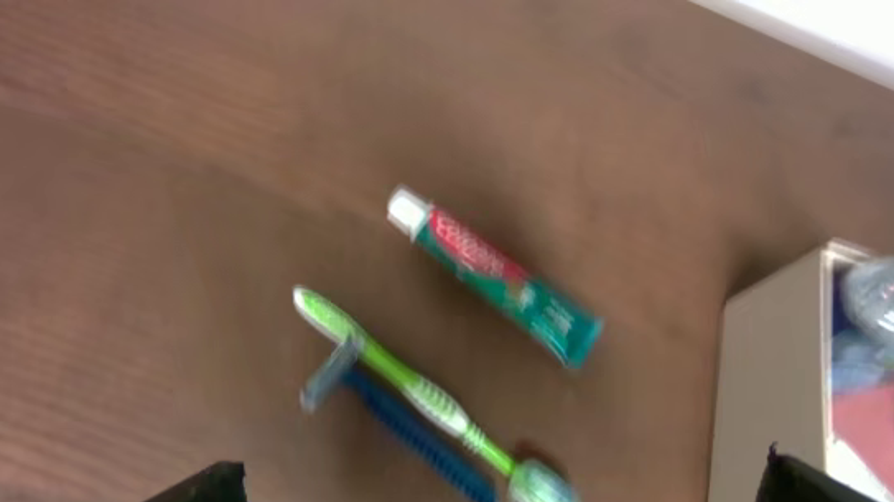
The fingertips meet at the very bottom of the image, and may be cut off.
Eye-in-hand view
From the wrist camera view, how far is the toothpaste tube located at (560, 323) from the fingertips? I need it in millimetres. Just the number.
225
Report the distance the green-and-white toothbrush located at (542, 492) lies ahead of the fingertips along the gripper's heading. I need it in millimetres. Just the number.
128
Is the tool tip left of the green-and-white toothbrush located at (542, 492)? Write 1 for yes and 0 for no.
1
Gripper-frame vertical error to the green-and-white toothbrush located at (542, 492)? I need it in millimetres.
135 down
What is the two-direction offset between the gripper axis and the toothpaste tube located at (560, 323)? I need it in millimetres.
40 right; 81 down
